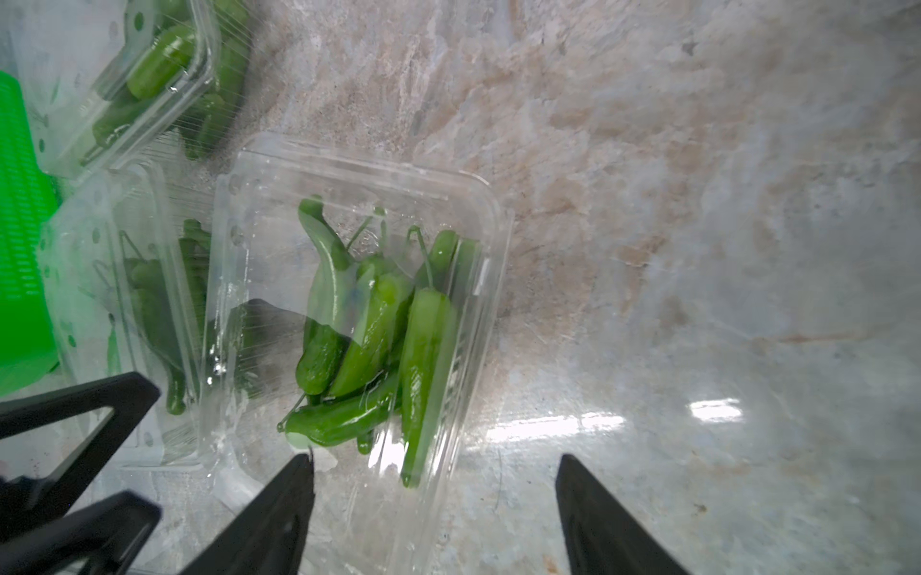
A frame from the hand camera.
### Lateral offset direction of the container near (359, 169) relative to the TCP: left or right?
left

### Robot self-check: advance 5.6 centimeters in gripper direction; still short of the peppers near (378, 329)? (yes/no)
yes

### Determine if the end effector, advanced 30 centimeters along its pointing direction, would still be short of the container near (359, 169). (yes/no)
no

### Is the arm lined up on the peppers near (378, 329), give or take 1 centimeter? (yes/no)
no

